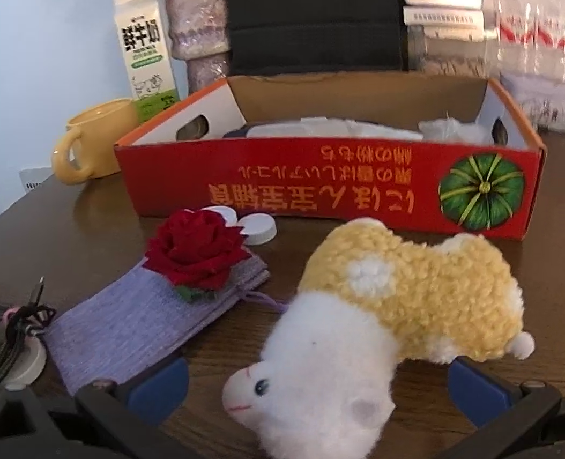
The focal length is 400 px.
Need the camera-distance difference: the spot at pixel (23,271) minus the spot at pixel (454,324).
[1] 3.3 centimetres
[2] 17.1 centimetres
[3] 5.7 centimetres
[4] 9.9 centimetres

[2] 17.1 centimetres

Is the spot at pixel (317,205) nearer to the camera than the spot at pixel (246,2), or the other way round?
[1] the spot at pixel (246,2)
[2] the spot at pixel (317,205)

[2] the spot at pixel (317,205)

distance camera the spot at pixel (51,389)
[1] 37.3 centimetres
[2] 136.5 centimetres
[3] 19.5 centimetres
[4] 71.3 centimetres

[3] 19.5 centimetres

